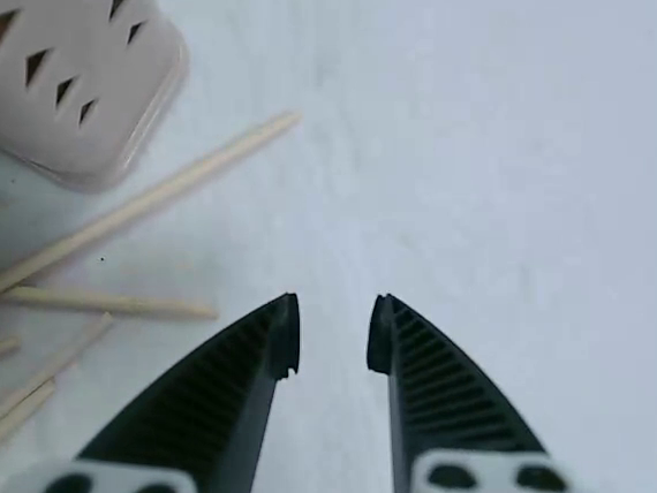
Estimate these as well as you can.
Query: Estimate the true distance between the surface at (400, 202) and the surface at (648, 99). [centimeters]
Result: Close to 11.9 cm.
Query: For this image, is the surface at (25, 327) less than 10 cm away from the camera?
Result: nope
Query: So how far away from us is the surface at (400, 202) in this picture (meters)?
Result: That's 0.210 m.
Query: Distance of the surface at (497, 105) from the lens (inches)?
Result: The camera is 8.6 in from the surface at (497, 105).
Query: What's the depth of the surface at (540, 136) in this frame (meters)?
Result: That's 0.219 m.
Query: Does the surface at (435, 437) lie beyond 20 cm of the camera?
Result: nope
